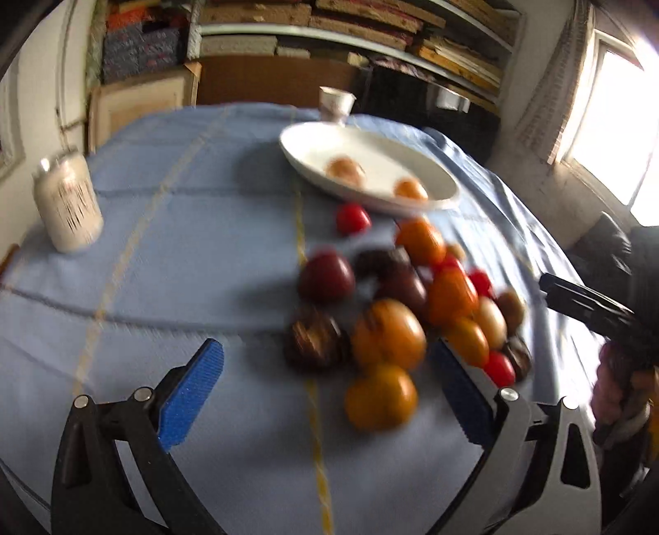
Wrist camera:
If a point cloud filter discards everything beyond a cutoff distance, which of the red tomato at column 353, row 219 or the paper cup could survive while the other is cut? the red tomato
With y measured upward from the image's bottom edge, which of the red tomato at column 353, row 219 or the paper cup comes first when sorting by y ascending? the red tomato
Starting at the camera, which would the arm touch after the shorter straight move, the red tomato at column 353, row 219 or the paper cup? the red tomato
